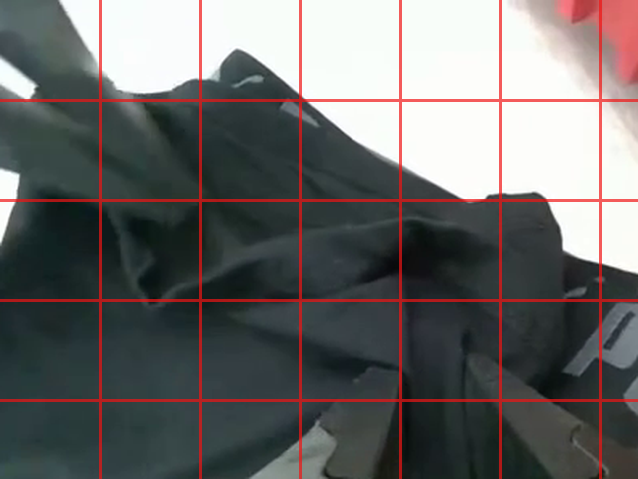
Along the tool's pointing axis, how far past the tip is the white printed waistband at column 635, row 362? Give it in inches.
0.3

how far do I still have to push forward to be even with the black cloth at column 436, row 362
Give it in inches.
0.3

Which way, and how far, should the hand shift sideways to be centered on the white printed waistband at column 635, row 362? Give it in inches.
1.8 to the right

